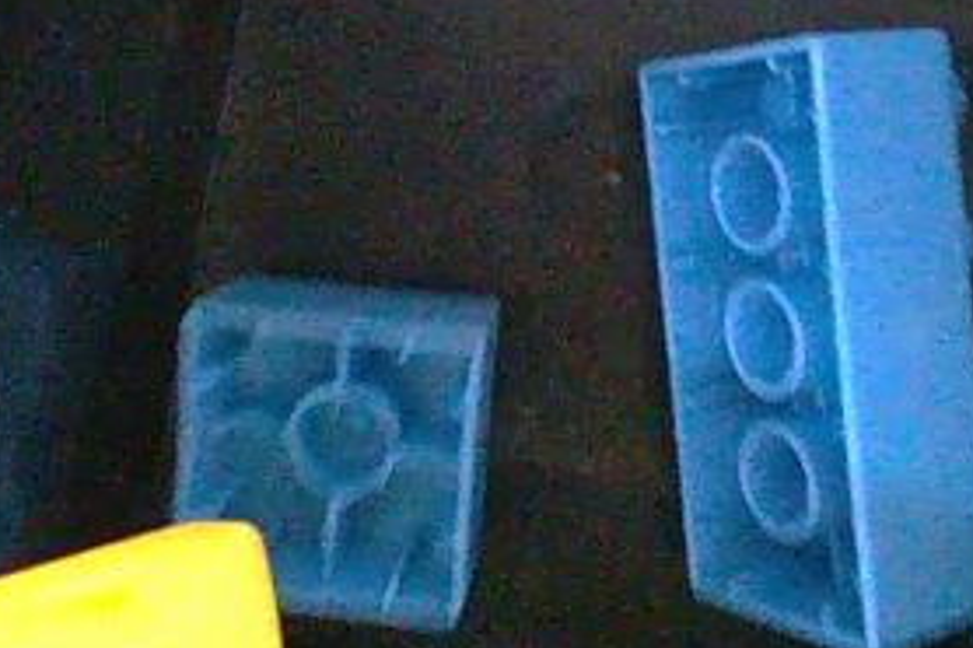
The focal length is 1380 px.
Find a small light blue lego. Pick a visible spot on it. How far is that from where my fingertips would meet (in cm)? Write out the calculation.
Where the fingertips would meet: pixel (635, 603), depth ≈ 9.5 cm
Small light blue lego: pixel (327, 401), depth ≈ 14.7 cm
Forward = object depth − fingertip depth = 14.7 − 9.5 = 5.2 cm
Right of the fingertips ≈ -3.3 cm
Down from the fingertips ≈ -0.6 cm
Distance = √(forward² + right² + down²) = √(5.2² + (-3.3)² + (-0.6)²) = 6.2 cm
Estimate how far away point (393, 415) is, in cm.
14.7
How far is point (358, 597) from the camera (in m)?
0.149
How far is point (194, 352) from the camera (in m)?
0.148
